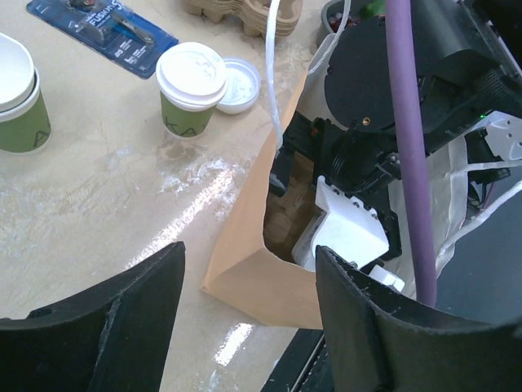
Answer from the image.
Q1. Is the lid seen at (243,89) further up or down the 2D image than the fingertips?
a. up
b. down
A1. a.

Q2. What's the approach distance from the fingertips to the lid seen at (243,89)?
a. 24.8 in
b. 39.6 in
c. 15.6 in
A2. c.

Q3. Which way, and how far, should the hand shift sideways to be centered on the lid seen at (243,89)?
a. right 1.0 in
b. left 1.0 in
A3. b.

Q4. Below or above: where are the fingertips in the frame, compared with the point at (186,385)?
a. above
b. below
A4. a.

